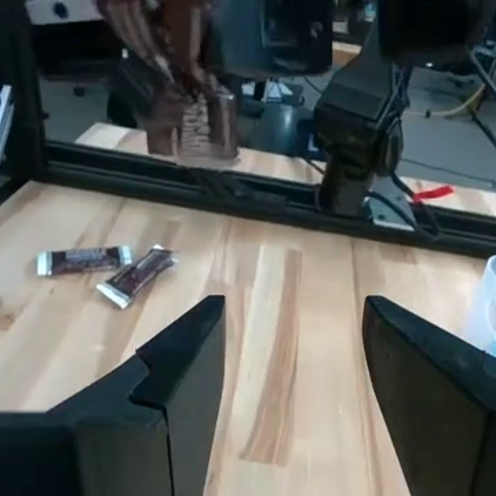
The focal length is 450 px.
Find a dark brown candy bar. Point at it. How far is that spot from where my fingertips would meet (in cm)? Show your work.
Where the fingertips would meet: at (307, 322), depth ~ 10.9 cm
Dark brown candy bar: at (120, 288), depth ~ 37.4 cm
Ahead = object depth - fingertip depth = 37.4 - 10.9 = 26.5 cm
Right of the fingertips ~ -13.0 cm
Down from the fingertips ~ 1.7 cm
Distance = sqrt(ahead**2 + right**2 + down**2) = sqrt(26.5**2 + (-13.0)**2 + 1.7**2) = 29.6 cm
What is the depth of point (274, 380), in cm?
33.2
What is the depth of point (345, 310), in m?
0.406
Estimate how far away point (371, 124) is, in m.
0.426
